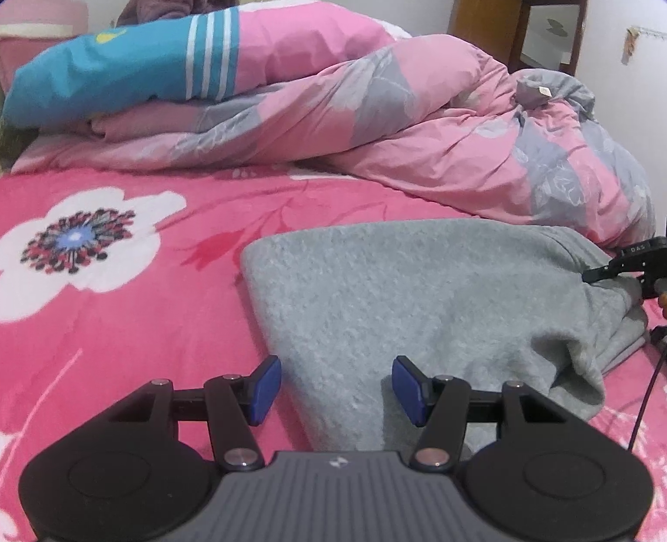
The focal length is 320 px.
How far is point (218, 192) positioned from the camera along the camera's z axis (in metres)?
0.389

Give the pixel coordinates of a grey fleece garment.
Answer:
(378, 302)

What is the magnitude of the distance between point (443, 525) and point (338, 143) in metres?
0.523

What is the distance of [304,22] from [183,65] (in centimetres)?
21.9

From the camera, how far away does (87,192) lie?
0.337 metres

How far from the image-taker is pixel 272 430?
0.154 m

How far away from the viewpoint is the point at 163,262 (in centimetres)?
25.7

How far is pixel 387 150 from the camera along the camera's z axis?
0.521 m

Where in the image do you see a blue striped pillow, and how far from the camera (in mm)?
(117, 77), 325 mm

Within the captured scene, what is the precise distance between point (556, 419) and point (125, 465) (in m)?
0.104

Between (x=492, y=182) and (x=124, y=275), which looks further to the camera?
(x=492, y=182)

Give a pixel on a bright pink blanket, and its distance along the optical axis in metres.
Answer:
[117, 328], 0.186 metres

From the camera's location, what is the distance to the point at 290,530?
0.039m

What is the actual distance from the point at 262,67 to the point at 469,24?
2.212 m

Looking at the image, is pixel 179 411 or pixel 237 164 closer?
pixel 179 411

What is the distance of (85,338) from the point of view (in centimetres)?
17.1

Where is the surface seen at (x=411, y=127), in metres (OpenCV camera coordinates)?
(0.139, -0.258, 0.532)

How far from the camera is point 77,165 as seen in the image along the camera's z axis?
38.7 cm

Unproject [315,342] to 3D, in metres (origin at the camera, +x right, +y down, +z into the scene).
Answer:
(-0.010, 0.040, 0.180)

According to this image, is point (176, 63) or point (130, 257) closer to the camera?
point (130, 257)

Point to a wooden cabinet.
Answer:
[508,28]
